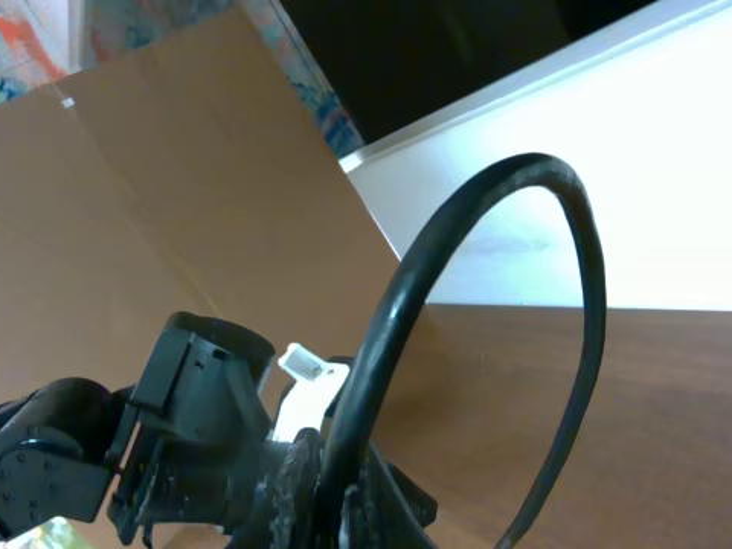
Checking: how far is point <664, 234> from my camera right now?
66.1 cm.
Now determine: point <702, 93> or point <125, 119>, which is farther from the camera?
Point <125, 119>.
Can you tell me which is farther away, point <656, 237> or point <58, 41>?
Point <58, 41>.
How far into the scene is point <72, 446>, counting from the camera?
25.0 cm.
How far would I have to move to get from point <58, 41> to point <664, 234> in a straight line?
167.2 cm.
camera to point <548, 109> distance pls
67.0 cm.
